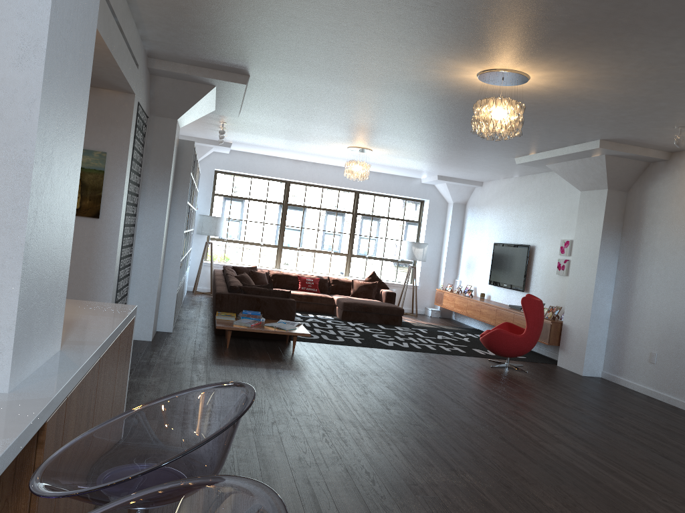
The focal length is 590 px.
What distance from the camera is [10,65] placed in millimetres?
1644

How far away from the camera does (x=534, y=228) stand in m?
10.2

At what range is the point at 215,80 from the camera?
20.2 feet

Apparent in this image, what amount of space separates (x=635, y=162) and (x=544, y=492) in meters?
5.35

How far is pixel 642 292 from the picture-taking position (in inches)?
296

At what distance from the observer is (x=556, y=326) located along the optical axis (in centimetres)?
862

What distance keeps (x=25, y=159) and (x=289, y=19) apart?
10.3 feet

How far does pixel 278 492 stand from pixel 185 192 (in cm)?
492

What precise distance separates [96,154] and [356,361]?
366 centimetres

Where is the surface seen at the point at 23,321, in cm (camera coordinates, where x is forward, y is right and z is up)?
(175, -94, -19)

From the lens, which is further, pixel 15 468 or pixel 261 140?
pixel 261 140

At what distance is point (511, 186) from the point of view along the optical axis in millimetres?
11170

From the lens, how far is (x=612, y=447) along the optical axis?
4872 millimetres

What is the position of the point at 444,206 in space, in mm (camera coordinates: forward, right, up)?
(13298, 2287, 1117)

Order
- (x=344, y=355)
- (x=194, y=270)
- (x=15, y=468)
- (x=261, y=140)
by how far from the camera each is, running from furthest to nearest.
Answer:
(x=194, y=270) → (x=261, y=140) → (x=344, y=355) → (x=15, y=468)

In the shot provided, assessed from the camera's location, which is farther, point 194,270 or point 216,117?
point 194,270

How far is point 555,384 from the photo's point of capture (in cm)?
719

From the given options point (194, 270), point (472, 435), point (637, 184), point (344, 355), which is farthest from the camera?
point (194, 270)

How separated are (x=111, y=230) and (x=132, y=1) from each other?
2.02 meters

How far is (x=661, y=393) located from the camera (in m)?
7.00

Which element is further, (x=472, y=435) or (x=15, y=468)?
(x=472, y=435)

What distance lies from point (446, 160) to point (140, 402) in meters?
7.08

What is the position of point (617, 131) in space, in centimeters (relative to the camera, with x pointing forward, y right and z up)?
(659, 305, 139)
